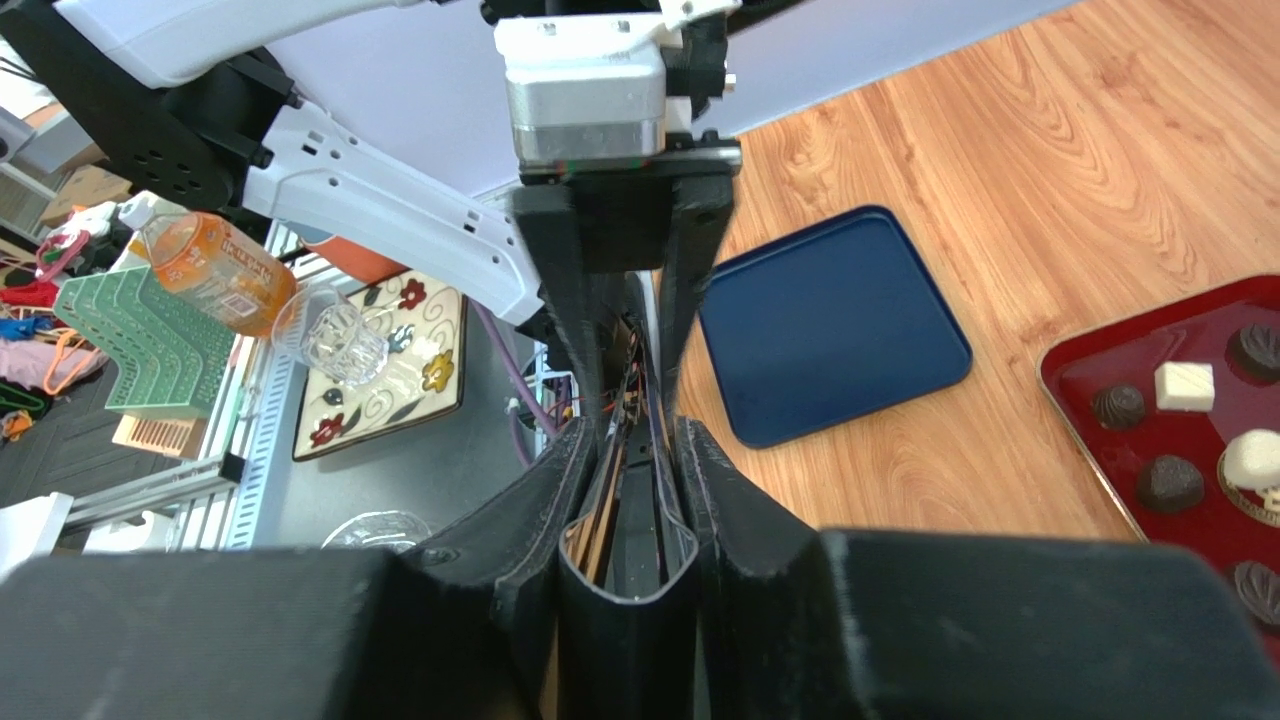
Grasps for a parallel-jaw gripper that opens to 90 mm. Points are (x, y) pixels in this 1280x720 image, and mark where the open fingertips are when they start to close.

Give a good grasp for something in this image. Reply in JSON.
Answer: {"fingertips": [[1131, 369], [1236, 411]]}

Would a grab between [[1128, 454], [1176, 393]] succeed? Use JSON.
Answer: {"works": false, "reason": "slips"}

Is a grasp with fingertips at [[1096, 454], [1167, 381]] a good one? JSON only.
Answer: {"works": false, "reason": "blocked"}

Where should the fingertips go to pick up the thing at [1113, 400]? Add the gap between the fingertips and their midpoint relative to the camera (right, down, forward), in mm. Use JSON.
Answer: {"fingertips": [[1106, 438], [1124, 380]], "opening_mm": 44, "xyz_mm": [314, 33, 414]}

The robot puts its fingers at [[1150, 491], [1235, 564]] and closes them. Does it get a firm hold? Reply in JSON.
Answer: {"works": false, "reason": "finger_hits_object"}

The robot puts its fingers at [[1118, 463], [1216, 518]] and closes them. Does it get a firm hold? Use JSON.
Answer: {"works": true}

